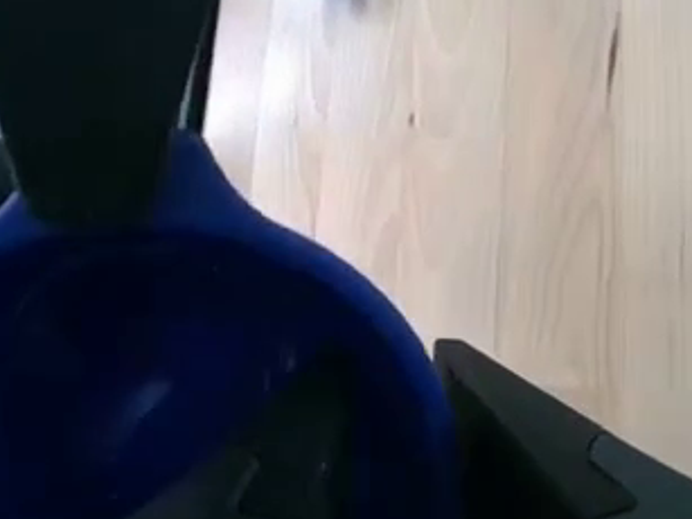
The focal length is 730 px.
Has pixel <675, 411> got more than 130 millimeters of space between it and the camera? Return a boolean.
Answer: True
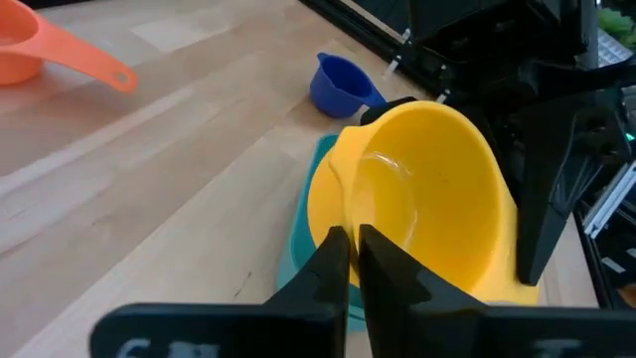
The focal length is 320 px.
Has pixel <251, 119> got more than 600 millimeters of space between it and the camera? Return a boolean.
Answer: False
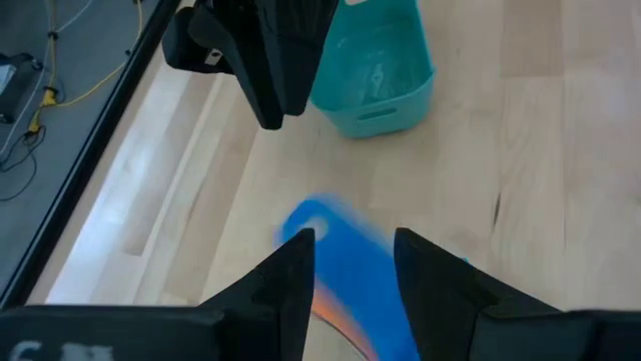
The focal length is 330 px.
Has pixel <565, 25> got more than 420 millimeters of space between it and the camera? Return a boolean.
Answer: False
